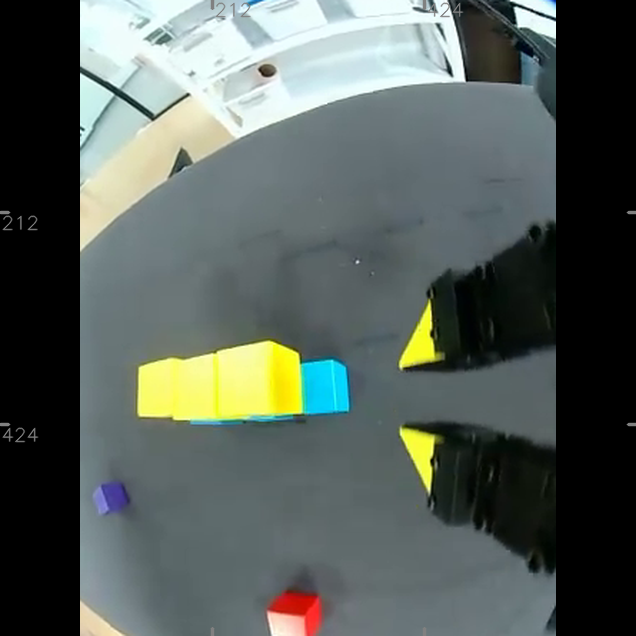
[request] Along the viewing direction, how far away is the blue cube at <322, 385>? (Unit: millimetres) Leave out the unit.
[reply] 172
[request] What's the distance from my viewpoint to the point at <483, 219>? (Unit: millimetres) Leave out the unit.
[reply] 197
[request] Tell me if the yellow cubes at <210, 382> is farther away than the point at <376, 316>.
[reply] No
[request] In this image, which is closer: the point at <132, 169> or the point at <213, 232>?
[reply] point at <213, 232>
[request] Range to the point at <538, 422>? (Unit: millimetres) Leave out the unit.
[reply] 145
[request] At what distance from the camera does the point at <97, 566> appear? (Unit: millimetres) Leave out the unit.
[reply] 233
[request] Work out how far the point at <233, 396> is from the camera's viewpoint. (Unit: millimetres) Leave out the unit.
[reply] 124
